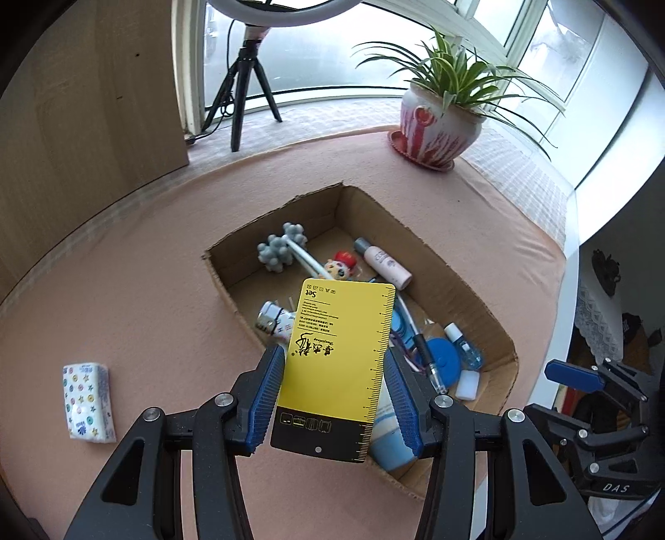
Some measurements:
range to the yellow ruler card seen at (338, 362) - 4.8 inches
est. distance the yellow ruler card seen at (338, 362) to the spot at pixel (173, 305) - 7.4 inches
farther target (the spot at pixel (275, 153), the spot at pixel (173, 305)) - the spot at pixel (275, 153)
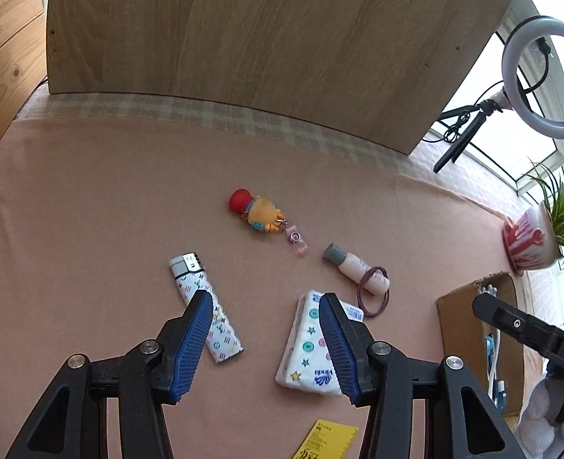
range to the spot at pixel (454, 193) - 16.3 inches
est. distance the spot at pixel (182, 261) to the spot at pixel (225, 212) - 2.4 inches
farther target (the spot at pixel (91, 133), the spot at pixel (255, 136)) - the spot at pixel (255, 136)
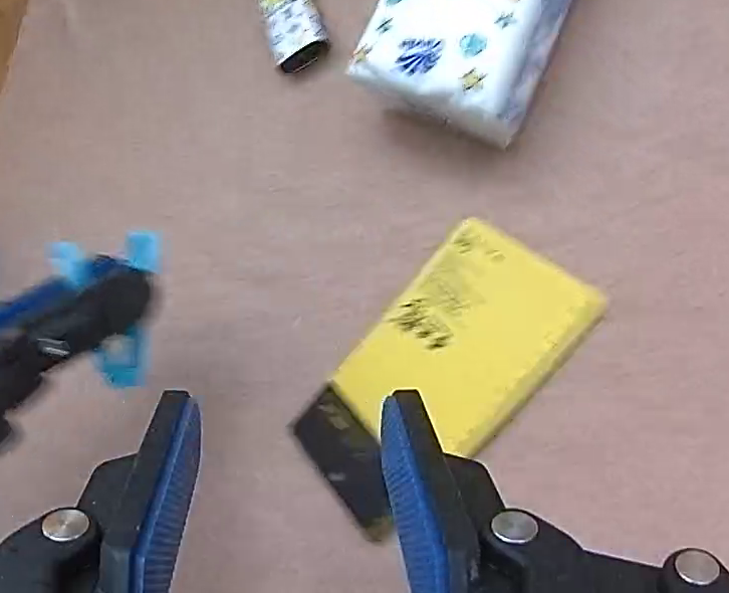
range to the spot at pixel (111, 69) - 11.4 inches
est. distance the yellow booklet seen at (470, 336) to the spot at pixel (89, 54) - 10.5 inches
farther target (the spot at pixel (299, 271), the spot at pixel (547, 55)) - the spot at pixel (299, 271)
